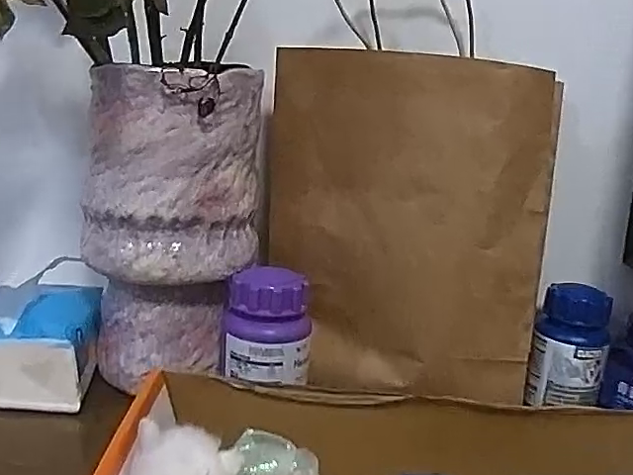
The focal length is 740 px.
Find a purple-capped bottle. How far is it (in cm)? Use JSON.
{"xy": [264, 320], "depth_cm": 48.2}
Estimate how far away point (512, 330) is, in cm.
54.2
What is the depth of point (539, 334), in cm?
56.8
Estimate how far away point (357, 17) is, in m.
0.523
